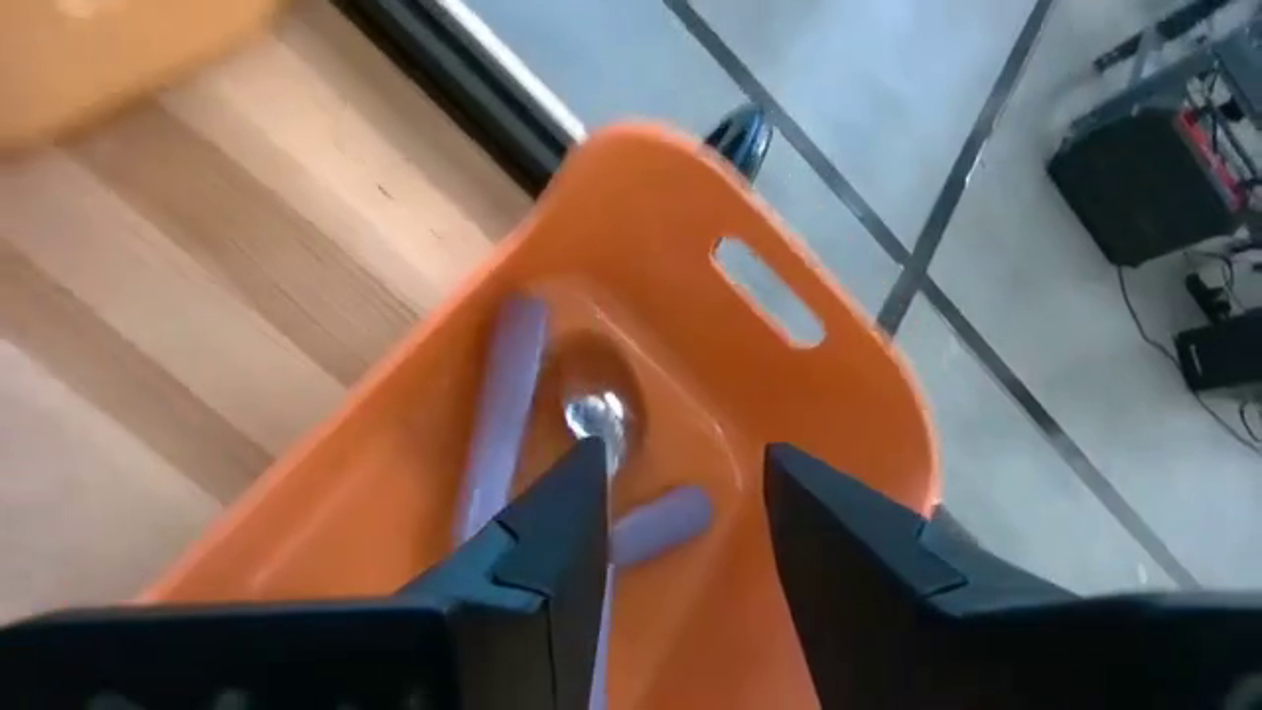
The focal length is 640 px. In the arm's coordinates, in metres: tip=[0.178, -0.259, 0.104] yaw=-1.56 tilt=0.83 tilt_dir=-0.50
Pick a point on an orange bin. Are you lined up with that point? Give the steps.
Orange bin: at (336, 531)
Spot straight below the gripper: (508, 520)
Offset right in the image: about -0.050 m
Offset up in the image: about -0.005 m
Image right, in the arm's axes = (cos(yaw), sin(yaw)) = (cos(-1.56), sin(-1.56)) = (0.011, -1.000)
Image up, in the arm's axes = (-sin(yaw), cos(yaw)) = (1.000, 0.011)
Move = offset right * image right + offset up * image up = -0.050 * (0.011, -1.000) + (-0.005) * (1.000, 0.011) = (-0.006, 0.050) m
Goal = tip + move = (0.178, -0.259) + (-0.006, 0.050) = (0.172, -0.209) m
Length of the move = sqrt((-0.006)^2 + 0.050^2) = 0.050 m
Lined up (within 0.02 m)? 0.050 >= 0.02, so no
